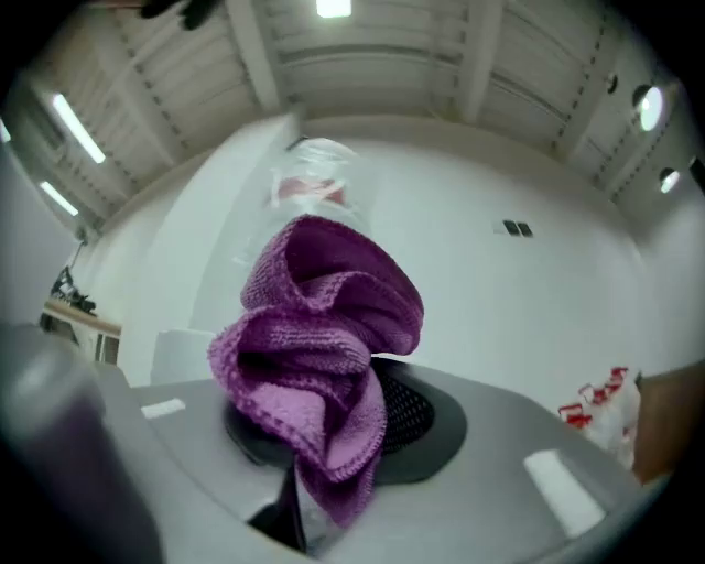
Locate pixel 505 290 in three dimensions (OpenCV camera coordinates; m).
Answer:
(0.659, 0.052, 0.555)

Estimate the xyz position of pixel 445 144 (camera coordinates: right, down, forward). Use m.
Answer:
(0.833, -1.165, 1.100)

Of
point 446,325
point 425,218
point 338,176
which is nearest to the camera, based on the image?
point 338,176

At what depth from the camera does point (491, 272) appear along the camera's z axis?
1.953 feet

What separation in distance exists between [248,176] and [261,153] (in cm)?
21.9

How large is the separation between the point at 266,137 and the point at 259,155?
0.295 metres

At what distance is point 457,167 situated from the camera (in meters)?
0.941

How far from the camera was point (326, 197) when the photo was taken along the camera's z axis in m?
0.226

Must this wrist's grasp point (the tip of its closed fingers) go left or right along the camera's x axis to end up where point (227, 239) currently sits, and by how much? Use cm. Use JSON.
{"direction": "left", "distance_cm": 41.1}

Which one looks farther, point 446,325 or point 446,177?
point 446,177

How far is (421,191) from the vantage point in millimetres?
827

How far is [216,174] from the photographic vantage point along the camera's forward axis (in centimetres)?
64.4

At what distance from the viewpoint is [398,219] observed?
29.08 inches

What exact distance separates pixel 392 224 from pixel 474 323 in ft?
1.742

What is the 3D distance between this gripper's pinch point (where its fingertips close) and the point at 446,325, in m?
0.548

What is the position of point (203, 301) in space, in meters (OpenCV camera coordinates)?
(-0.414, 0.066, 0.376)

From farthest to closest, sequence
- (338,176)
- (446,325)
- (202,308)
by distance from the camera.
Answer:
(446,325)
(202,308)
(338,176)

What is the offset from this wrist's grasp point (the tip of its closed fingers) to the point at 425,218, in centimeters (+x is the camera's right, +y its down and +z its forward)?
(37.1, -33.9, 62.9)

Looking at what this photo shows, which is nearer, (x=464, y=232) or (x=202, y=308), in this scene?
(x=202, y=308)

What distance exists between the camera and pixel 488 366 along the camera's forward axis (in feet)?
1.439

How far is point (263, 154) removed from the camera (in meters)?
0.670

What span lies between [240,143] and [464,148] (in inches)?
70.85

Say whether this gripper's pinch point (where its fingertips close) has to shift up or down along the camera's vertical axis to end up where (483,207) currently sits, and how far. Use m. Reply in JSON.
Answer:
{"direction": "up", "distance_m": 0.459}

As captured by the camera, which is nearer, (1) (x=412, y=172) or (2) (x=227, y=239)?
(2) (x=227, y=239)

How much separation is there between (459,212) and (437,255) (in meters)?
0.346

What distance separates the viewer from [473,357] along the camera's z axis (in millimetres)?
460

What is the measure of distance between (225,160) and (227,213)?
0.597 m
